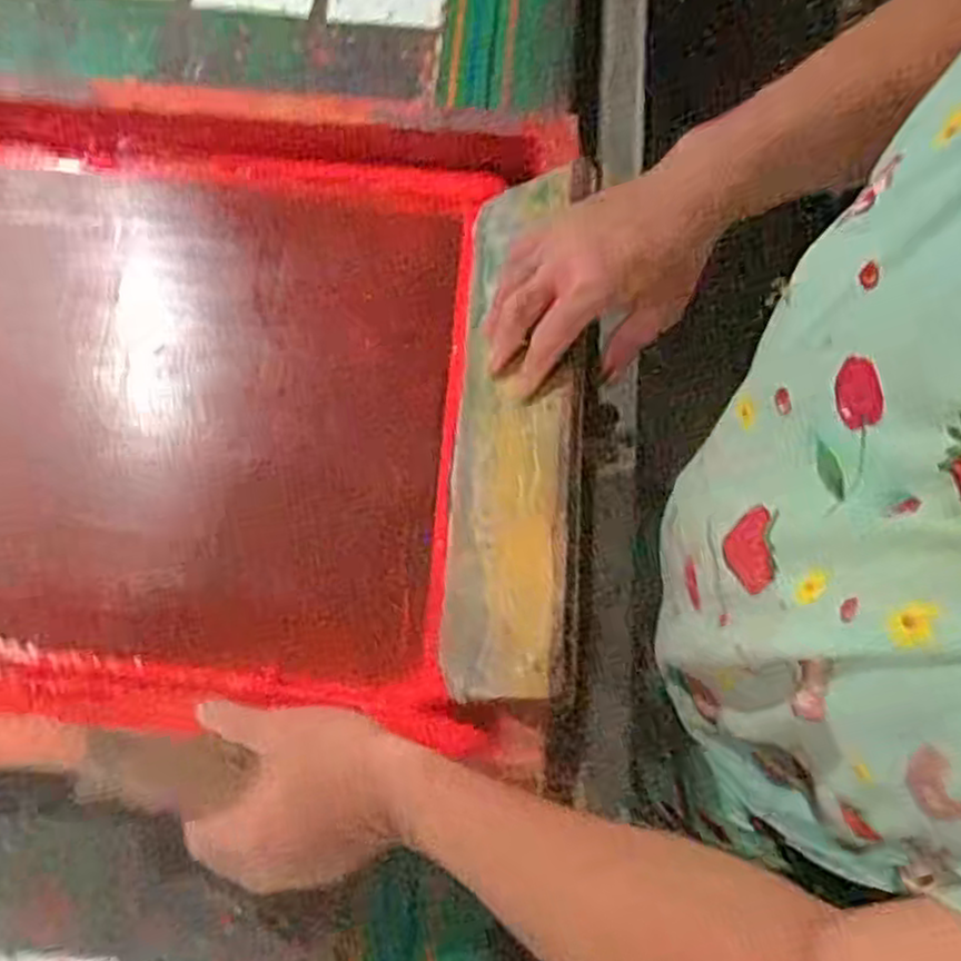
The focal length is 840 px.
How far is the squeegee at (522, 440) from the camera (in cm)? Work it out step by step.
Opposite edges: (532, 180), (495, 699)
Actual size: about 36.2 cm
Size in the image = sqrt((532 - 495)^2 + (699 - 180)^2) = 520 px
Distance from the camera = focal length * actual size / size in the image = 840 * 36.2 / 520 = 58.5 cm
